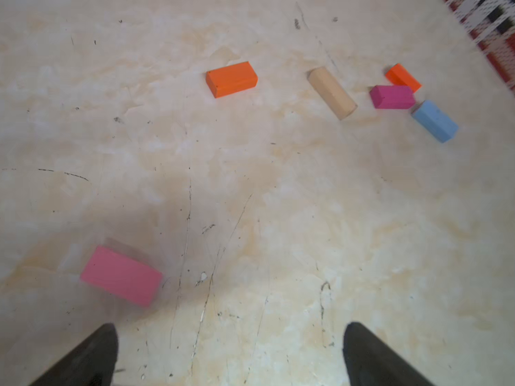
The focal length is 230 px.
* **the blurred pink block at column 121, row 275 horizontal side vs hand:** left
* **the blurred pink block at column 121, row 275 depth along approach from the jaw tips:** 9.2 centimeters
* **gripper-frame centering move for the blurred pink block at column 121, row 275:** left by 9.3 centimeters, then down by 5.4 centimeters
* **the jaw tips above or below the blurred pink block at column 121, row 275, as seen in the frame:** below
